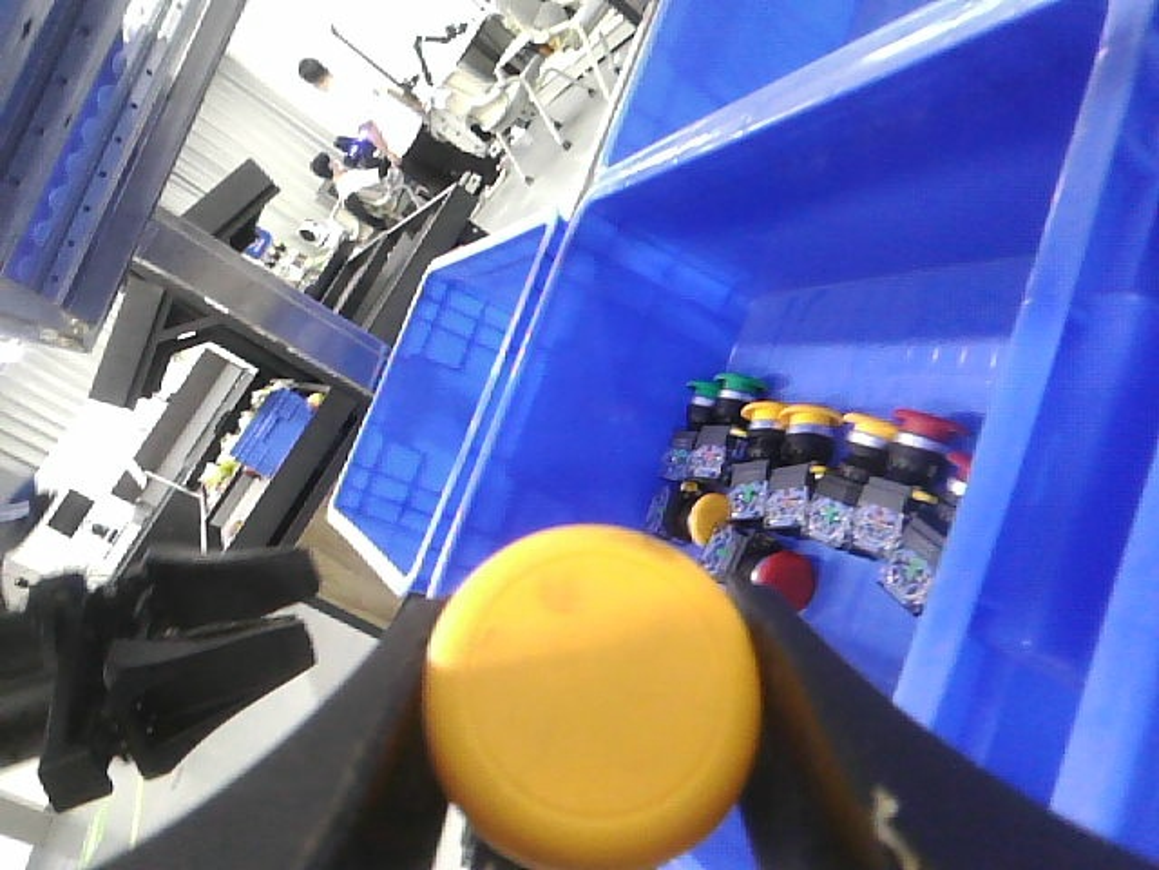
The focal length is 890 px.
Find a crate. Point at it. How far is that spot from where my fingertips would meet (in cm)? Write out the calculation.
Where the fingertips would meet: at (597, 659), depth ≈ 11.7 cm
Crate: at (408, 466), depth ≈ 103.5 cm
Forward = object depth − fingertip depth = 103.5 − 11.7 = 91.8 cm
Right of the fingertips ≈ -19.6 cm
Down from the fingertips ≈ 2.9 cm
Total distance = √(forward² + right² + down²) = √(91.8² + (-19.6)² + 2.9²) = 93.9 cm
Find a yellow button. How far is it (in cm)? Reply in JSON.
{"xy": [593, 687], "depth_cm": 9.8}
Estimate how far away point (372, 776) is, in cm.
7.6
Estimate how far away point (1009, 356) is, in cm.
25.9
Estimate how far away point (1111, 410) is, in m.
0.251
